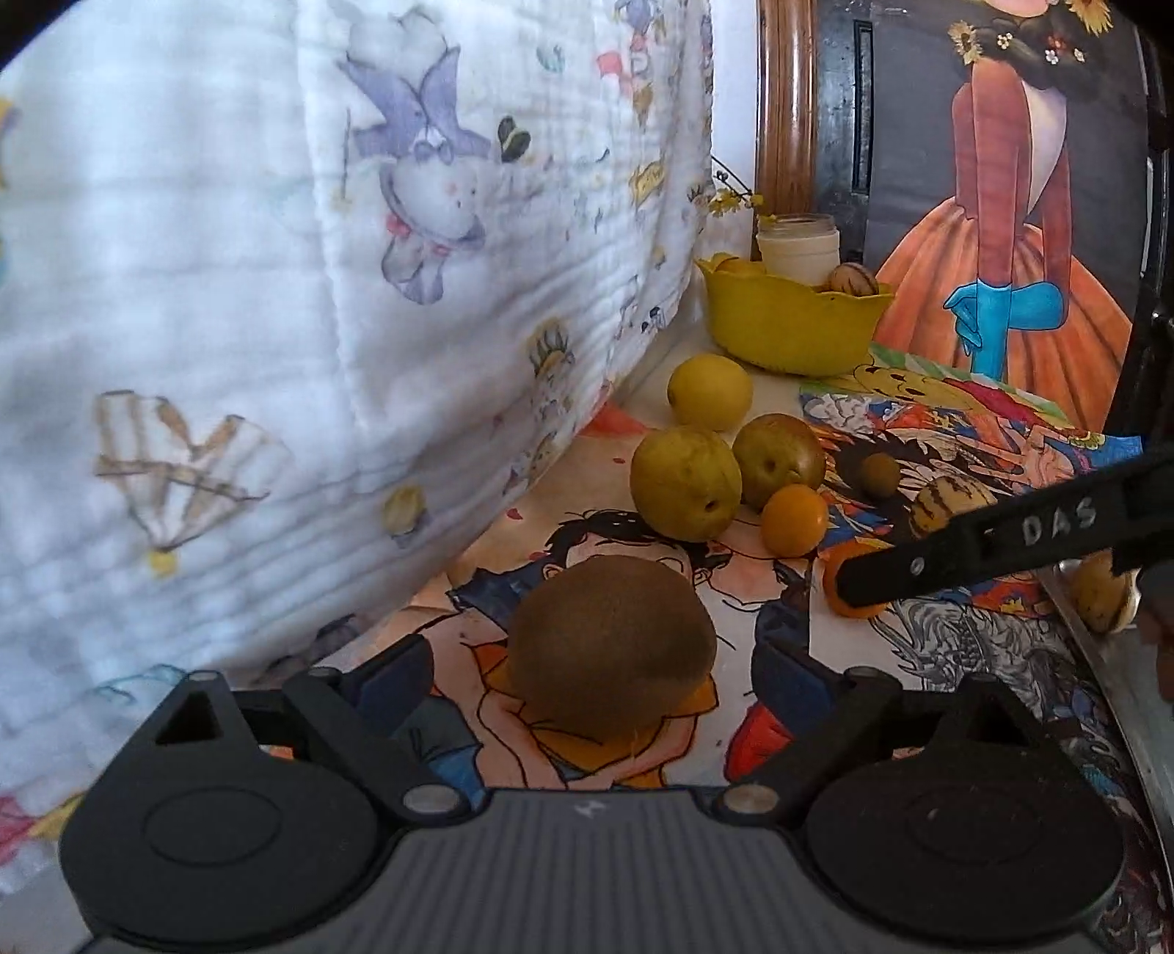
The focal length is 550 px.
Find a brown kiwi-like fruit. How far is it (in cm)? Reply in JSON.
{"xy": [613, 641], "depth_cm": 14.9}
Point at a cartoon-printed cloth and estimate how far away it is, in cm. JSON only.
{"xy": [332, 266], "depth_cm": 8.8}
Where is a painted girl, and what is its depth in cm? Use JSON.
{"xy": [992, 289], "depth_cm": 67.8}
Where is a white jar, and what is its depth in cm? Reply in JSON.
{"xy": [800, 246], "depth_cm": 43.5}
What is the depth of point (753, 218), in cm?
57.3
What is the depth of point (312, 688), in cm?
8.2
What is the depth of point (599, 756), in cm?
15.4
